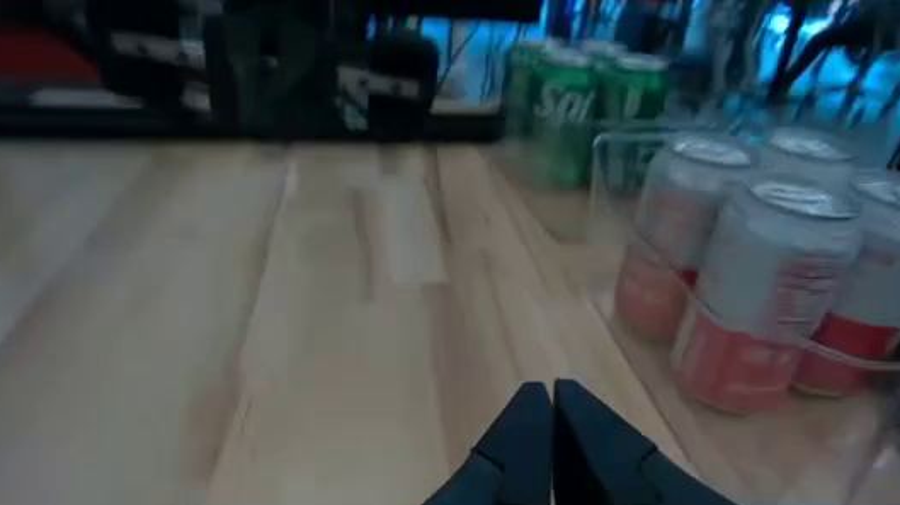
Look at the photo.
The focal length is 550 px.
If the only one of the white can at column 703, row 162 and the green can at column 558, row 155 left unmoved is the one nearest the lens, is the green can at column 558, row 155 left unmoved?

No

Were the two exactly the same model, which would appear bigger in this gripper's view, the white can at column 703, row 162 or the green can at column 558, row 155?

The white can

To set a sponge in the opposite half of the image from the white can at column 703, row 162, should the robot put it in the left or right half?

Left

If the white can at column 703, row 162 started tipping sideways toward the green can at column 558, row 155, which side of the white can at column 703, row 162, left or right as the camera sees it, would need a brace?

Left

